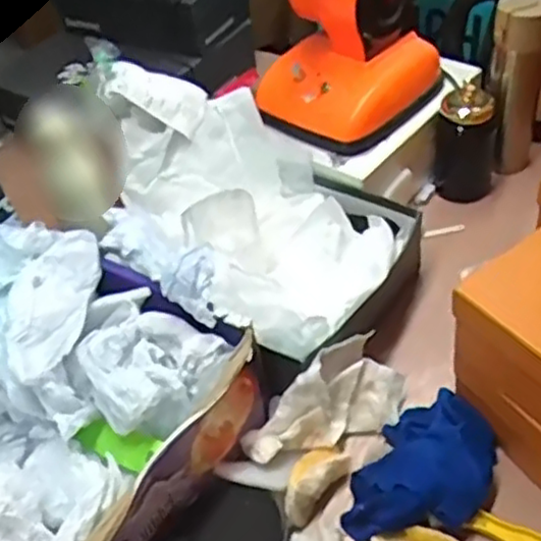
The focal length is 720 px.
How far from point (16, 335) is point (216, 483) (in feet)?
0.73

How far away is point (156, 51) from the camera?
1143 millimetres

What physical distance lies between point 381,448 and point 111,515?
26.8cm

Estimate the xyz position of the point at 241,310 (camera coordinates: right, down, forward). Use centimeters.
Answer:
(-2.7, 3.8, 69.9)

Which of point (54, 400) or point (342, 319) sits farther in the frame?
point (342, 319)

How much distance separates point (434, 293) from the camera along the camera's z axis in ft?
2.81

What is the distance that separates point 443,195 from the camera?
95.0 cm

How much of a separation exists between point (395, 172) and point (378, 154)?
45 mm

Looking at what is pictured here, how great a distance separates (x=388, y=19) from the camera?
85.9cm

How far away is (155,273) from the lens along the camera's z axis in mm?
678

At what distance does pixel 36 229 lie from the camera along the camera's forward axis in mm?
708

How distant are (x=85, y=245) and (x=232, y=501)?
28.6 cm

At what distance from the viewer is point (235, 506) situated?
2.160 feet

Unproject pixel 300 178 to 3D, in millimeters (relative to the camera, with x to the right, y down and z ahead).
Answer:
(37, -112, 885)

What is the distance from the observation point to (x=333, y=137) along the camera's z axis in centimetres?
85.4

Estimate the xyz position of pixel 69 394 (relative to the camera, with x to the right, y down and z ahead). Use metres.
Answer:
(-0.178, 0.111, 0.652)

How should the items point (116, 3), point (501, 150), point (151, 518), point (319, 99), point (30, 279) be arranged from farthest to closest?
point (116, 3) → point (501, 150) → point (319, 99) → point (30, 279) → point (151, 518)

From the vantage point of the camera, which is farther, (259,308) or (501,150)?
(501,150)

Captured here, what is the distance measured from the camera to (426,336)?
0.81m

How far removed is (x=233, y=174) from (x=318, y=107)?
131 millimetres

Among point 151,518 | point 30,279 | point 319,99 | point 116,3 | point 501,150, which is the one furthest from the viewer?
point 116,3

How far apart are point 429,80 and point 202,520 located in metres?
0.61

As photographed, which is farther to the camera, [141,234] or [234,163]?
[234,163]
